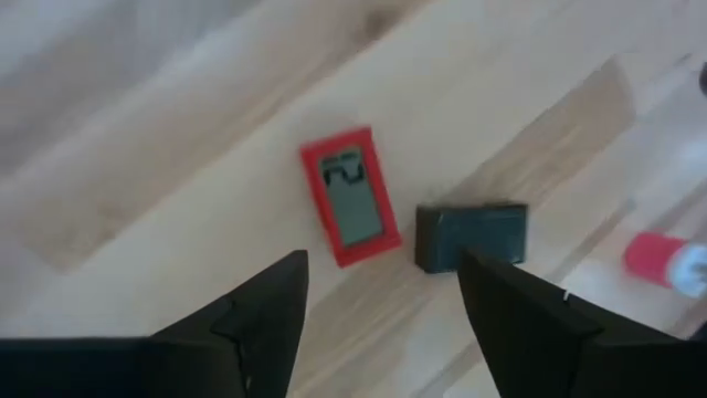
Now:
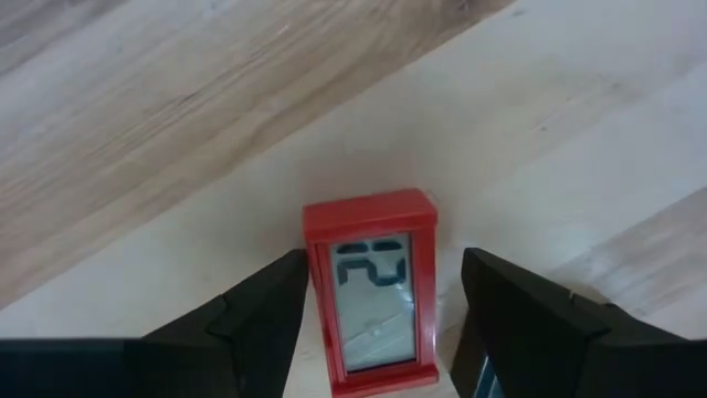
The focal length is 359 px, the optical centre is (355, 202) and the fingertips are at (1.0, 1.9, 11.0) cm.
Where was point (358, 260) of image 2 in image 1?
[334, 168]
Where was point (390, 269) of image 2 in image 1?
[353, 170]
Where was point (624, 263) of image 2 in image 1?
[506, 172]
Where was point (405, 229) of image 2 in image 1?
[357, 142]
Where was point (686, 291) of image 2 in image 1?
[556, 185]
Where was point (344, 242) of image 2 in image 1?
[324, 156]
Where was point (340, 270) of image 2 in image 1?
[325, 176]
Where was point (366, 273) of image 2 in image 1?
[341, 176]
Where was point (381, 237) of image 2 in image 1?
[345, 150]
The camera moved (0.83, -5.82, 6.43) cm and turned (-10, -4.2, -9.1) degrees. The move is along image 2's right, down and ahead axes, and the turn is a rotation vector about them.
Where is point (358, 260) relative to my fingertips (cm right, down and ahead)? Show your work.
In image 1: (334, 168)
Lens distortion: small
Corrected for the turn = (334, 168) rotated by (10, 4.2, 9.1) degrees = (371, 102)
Shift in y = 102 − 260 = -158 px
Pixels from centre = 102 − 202 = -100 px
Depth = (focal length × move down − pixels from centre × move ahead) ÷ shift = (359 × (-5.82) − (-100) × 6.43) ÷ (-158) = (-2089.38 − (-643)) ÷ (-158) = -1446.38 ÷ (-158) = 9.2 cm
Right of the camera = (x − centre x) × depth ÷ focal length = (358 − 355) × 9.2 ÷ 359 = 0.1 cm
Down from the camera = (y − centre y) × depth ÷ focal length = (260 − 202) × 9.2 ÷ 359 = 1.5 cm
From the fingertips = (right, down, depth) − fingertips = (0.1, 1.5, 9.2) − (1.0, 1.9, 11.0) = (-0.9, -0.4, -1.8) cm
Is that point where the fingertips would close? maybe
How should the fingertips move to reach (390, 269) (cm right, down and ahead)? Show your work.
In image 1: (353, 170)
Lens distortion: small
Corrected for the turn = (353, 170) rotated by (10, 4.2, 9.1) degrees = (390, 107)
Shift in y = 107 − 269 = -162 px
Pixels from centre = 107 − 202 = -95 px
Depth = (focal length × move down − pixels from centre × move ahead) ÷ shift = (359 × (-5.82) − (-95) × 6.43) ÷ (-162) = (-2089.38 − (-610.85)) ÷ (-162) = -1478.53 ÷ (-162) = 9.1 cm
Right of the camera = (x − centre x) × depth ÷ focal length = (390 − 355) × 9.1 ÷ 359 = 0.9 cm
Down from the camera = (y − centre y) × depth ÷ focal length = (269 − 202) × 9.1 ÷ 359 = 1.7 cm
From the fingertips = (right, down, depth) − fingertips = (0.9, 1.7, 9.1) − (1.0, 1.9, 11.0) = (-0.1, -0.2, -1.9) cm
Is that point where the fingertips would close? yes
